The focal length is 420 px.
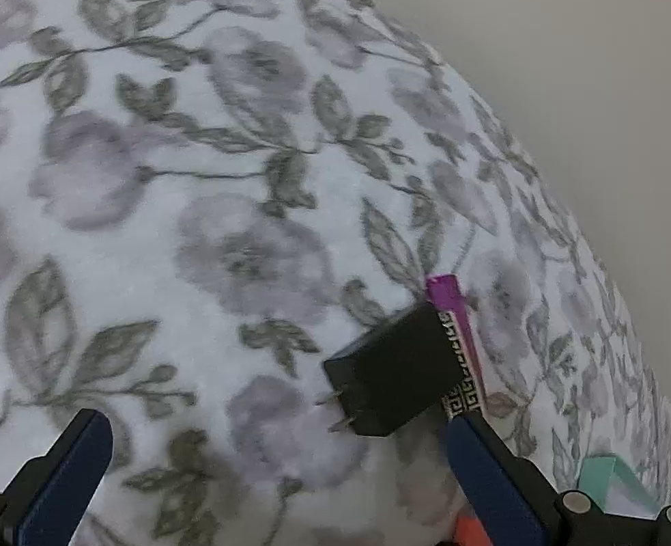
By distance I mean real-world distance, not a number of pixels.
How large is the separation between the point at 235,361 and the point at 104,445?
0.069m

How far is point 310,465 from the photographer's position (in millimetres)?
161

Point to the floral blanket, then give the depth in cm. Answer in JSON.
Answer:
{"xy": [115, 209], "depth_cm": 15.1}

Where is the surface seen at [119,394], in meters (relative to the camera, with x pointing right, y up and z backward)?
(-0.076, -0.043, -0.130)

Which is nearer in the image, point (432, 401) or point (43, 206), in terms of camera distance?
point (43, 206)

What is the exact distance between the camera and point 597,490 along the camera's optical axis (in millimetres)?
247

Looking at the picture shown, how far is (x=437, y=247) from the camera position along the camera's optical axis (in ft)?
0.795

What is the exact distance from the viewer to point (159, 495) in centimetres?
12.5

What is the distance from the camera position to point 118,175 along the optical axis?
0.510 feet

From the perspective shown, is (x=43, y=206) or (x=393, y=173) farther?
(x=393, y=173)

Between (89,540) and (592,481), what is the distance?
337 millimetres

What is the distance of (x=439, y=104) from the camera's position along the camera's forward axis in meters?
0.307

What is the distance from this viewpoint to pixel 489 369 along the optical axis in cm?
23.9

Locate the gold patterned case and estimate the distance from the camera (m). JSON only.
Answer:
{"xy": [465, 374], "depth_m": 0.200}

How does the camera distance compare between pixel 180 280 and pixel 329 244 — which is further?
pixel 329 244

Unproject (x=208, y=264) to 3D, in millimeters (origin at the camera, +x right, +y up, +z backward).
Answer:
(-51, 4, -165)

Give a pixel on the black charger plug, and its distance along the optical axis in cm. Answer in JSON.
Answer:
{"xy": [391, 370], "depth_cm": 16.6}

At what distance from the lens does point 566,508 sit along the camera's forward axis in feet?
0.218

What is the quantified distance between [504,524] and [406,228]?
177mm

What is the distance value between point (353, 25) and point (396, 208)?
0.549ft
